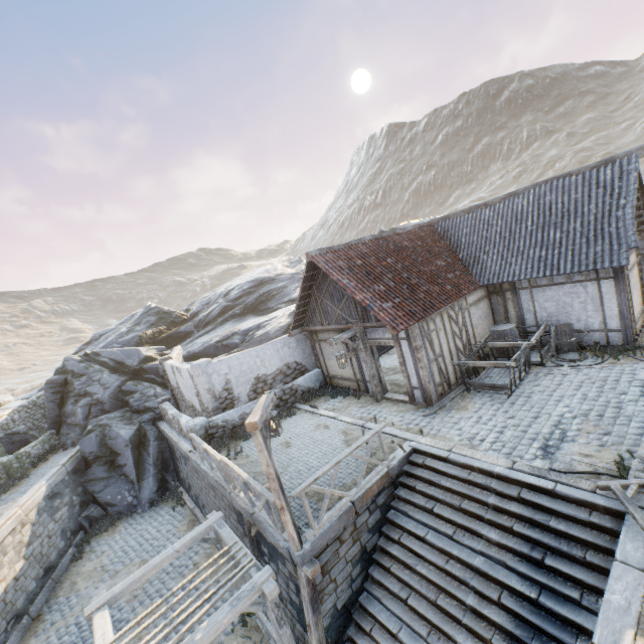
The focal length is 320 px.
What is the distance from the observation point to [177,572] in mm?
11359

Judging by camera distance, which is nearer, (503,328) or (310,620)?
(310,620)

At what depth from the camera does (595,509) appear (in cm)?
580

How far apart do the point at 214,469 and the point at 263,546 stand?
9.66ft

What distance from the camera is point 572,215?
35.7ft

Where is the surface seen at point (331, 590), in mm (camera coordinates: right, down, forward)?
(210, 5905, 7090)

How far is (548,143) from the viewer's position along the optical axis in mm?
71938

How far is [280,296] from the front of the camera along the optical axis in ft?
89.9

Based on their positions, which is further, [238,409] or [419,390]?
[238,409]

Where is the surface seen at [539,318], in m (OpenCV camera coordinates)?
(8.27, -0.13, 12.23)

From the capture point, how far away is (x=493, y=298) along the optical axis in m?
13.3

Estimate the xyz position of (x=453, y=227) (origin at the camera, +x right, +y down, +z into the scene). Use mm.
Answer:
(6006, -4303, 14727)

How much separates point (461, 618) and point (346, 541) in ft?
8.26

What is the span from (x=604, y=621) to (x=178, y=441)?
14175 mm

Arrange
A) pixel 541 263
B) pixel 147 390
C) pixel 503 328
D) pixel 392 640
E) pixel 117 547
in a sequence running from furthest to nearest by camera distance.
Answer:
pixel 147 390 > pixel 117 547 > pixel 503 328 > pixel 541 263 > pixel 392 640

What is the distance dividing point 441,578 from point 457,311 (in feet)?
26.3

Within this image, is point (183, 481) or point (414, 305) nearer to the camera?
point (414, 305)

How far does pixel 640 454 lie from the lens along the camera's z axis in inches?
255

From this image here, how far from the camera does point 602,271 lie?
10.3 m

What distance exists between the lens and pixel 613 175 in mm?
10359

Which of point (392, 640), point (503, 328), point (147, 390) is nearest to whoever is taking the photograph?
point (392, 640)

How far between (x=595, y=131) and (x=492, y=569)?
8952 cm

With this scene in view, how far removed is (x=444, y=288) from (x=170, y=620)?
11.6 meters
